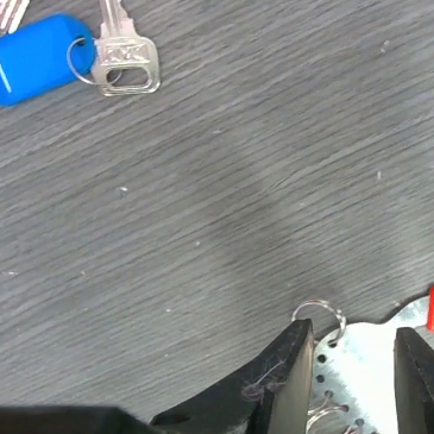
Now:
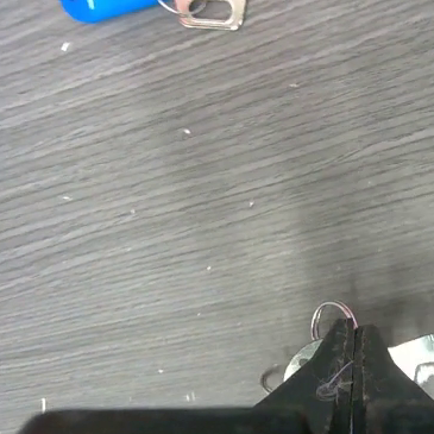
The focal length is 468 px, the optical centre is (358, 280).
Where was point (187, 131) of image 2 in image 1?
[124, 188]
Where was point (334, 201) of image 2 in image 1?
[274, 226]
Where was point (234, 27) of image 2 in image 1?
[153, 90]
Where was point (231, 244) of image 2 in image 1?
[185, 283]
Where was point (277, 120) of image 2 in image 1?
[208, 165]
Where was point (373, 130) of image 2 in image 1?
[296, 158]
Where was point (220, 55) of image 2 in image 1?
[144, 115]
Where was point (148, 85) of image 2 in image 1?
[78, 153]
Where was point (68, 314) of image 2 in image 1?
[32, 386]
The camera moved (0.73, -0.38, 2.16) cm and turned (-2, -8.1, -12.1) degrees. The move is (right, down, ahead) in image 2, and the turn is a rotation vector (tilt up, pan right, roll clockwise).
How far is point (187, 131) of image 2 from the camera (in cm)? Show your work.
Same point in image 1: (124, 188)
Lens distortion: small
Without the rotation = (124, 188) rotated by (2, 8.1, 12.1) degrees = (224, 138)
Parallax in x = 224 - 187 = 37 px
Pixels from centre = 224 - 358 = -134 px
Depth = (focal length * move right - pixels from centre * move ahead) / parallax = (468 * 0.73 - (-134) * 2.16) / 37 = (341.64 - (-289.44)) / 37 = 631.08 / 37 = 17.1 cm
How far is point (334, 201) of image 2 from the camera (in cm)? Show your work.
Same point in image 1: (274, 226)
Lens distortion: small
Without the rotation = (274, 226) rotated by (2, 8.1, 12.1) degrees = (355, 201)
Parallax in x = 355 - 334 = 21 px
Pixels from centre = 355 - 358 = -3 px
Depth = (focal length * move right - pixels from centre * move ahead) / parallax = (468 * 0.73 - (-3) * 2.16) / 21 = (341.64 - (-6.48)) / 21 = 348.12 / 21 = 16.6 cm
